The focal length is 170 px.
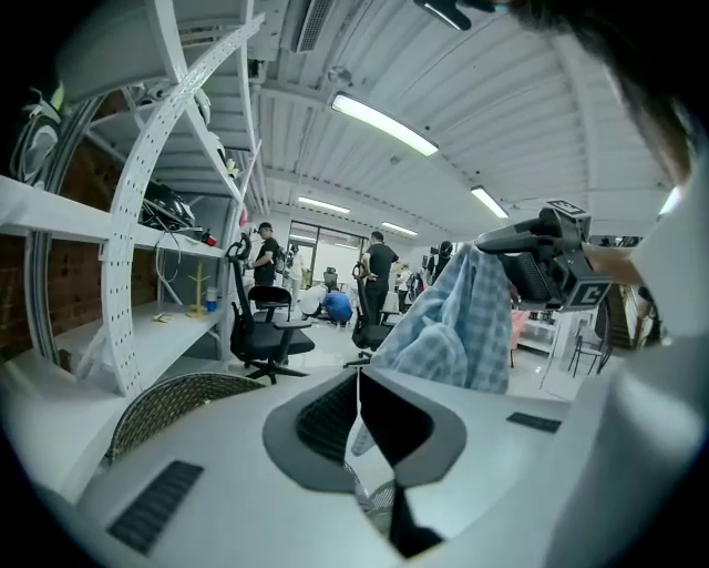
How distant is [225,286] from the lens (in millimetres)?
1076

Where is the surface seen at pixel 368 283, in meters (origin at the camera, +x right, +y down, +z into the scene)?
(0.204, -0.025, 2.284)

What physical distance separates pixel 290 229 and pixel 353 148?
3163mm

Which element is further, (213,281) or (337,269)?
(337,269)

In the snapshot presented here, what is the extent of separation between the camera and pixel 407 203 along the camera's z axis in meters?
3.53

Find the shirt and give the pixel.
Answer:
(454, 330)

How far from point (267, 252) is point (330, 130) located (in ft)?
6.19

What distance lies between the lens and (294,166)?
2.66 m

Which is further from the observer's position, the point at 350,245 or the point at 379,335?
the point at 350,245

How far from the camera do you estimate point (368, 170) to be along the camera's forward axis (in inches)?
102.37

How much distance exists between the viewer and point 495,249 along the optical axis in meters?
0.18

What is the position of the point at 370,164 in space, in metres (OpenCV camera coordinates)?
(0.285, -2.012, 2.433)

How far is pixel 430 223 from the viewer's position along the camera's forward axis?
425.0 cm

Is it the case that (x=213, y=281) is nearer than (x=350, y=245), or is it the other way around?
(x=213, y=281)

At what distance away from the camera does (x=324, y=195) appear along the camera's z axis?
3.73 meters

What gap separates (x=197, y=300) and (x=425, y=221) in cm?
483.8

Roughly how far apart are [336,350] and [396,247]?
4334 millimetres

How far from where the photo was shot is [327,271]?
5041 mm
